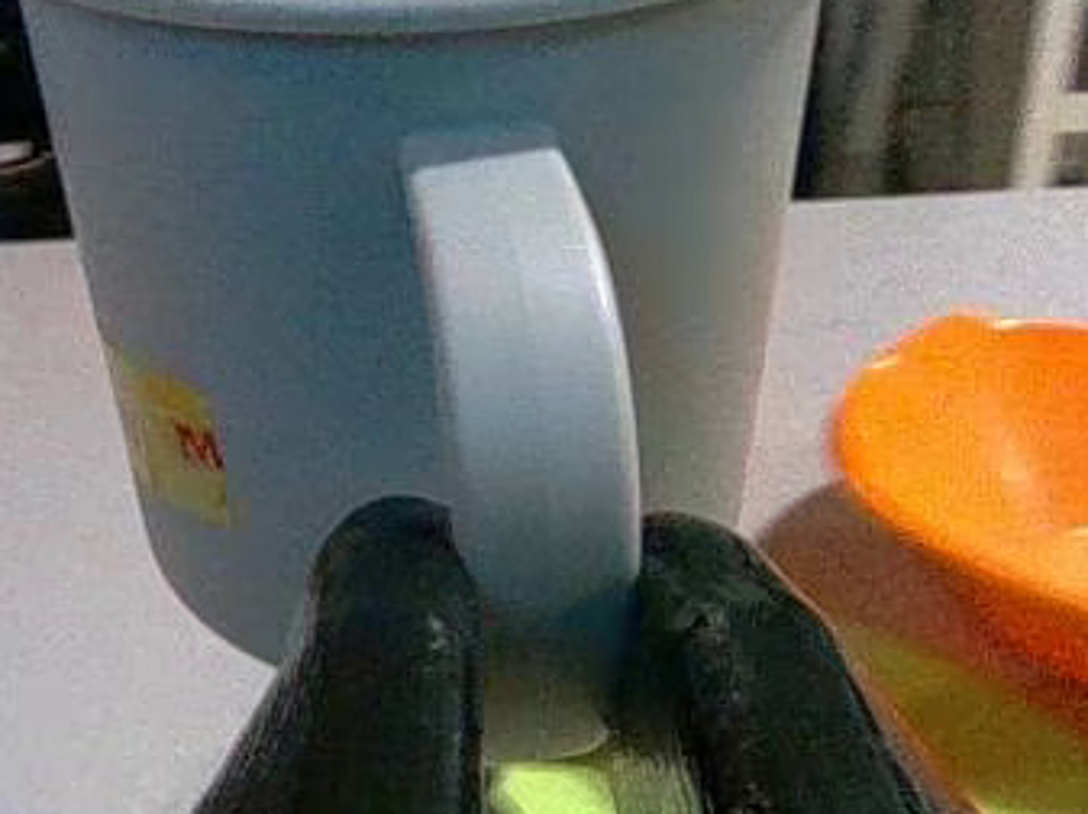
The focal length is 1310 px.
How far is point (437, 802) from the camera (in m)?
0.064
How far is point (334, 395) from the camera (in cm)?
12.0
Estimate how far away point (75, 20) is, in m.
0.113
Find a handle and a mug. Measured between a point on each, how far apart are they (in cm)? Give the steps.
Handle: pixel (531, 350), depth: about 8.6 cm
Mug: pixel (421, 69), depth: about 9.8 cm
Gap across the image: about 2.3 cm
Depth gap = 9.8 - 8.6 = 1.2 cm
Straight-line distance = sqrt(gap across the image^2 + depth gap^2) = sqrt(2.3^2 + 1.2^2) = 2.6 cm
